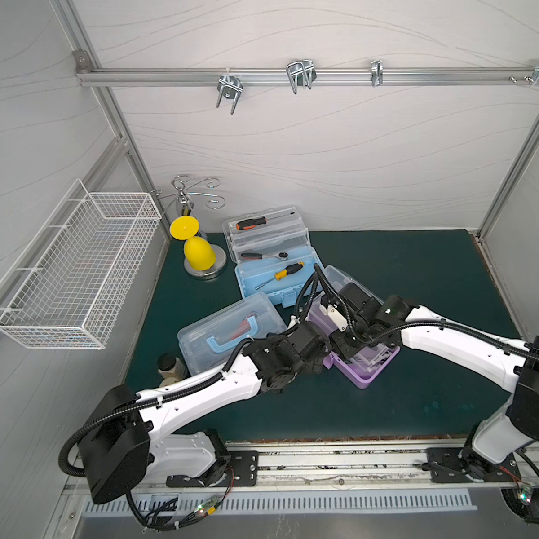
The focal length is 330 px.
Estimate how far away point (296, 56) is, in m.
0.801
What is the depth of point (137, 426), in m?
0.454
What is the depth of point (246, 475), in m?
0.735
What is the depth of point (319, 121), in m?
0.926
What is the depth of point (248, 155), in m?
1.011
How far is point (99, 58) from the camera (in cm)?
81.0
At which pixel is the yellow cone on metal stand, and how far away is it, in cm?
(202, 258), 96.4 cm
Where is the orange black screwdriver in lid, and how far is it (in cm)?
(244, 225), 104.1 cm
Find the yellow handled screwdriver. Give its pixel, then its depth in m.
(289, 269), 1.090 m
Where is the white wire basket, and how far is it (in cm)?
(71, 283), 69.8 cm
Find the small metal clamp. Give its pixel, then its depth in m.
(377, 76), 0.796 m
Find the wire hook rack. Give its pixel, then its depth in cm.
(185, 194), 91.8 cm
